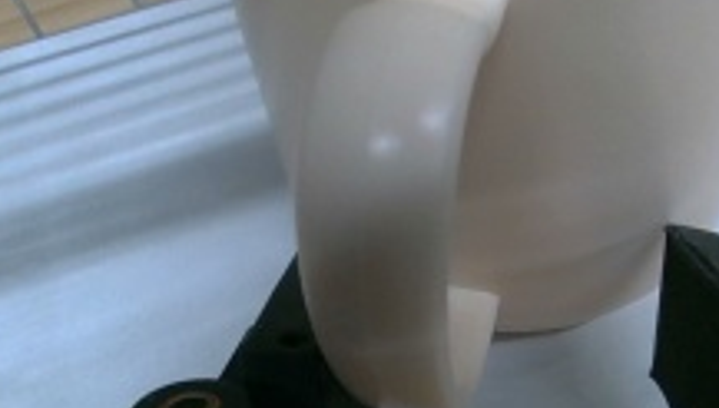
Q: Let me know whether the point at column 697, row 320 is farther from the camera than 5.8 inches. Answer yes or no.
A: no
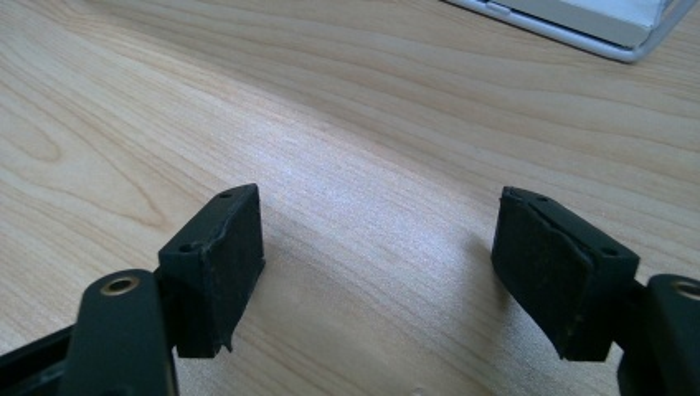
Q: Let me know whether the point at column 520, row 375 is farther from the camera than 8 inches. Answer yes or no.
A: no
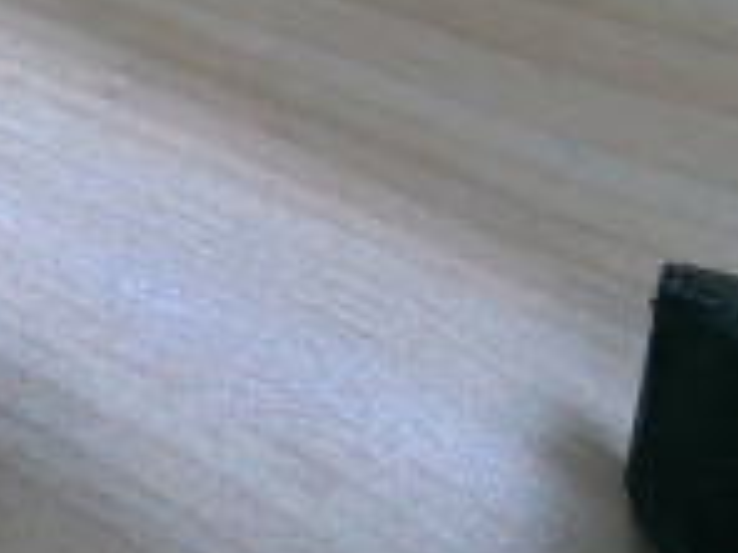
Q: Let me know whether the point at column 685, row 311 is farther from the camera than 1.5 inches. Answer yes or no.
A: yes
